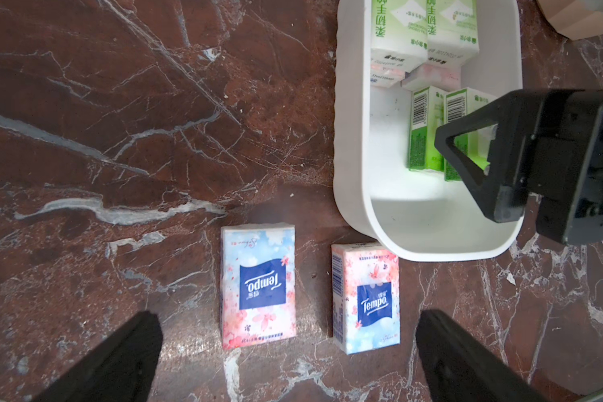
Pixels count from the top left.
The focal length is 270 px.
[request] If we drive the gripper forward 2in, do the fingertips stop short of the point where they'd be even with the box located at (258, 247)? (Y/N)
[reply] Y
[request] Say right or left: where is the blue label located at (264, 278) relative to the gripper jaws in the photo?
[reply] left
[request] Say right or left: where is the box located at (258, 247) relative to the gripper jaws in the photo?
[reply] left
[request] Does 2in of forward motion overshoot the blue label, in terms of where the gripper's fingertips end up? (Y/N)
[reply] N
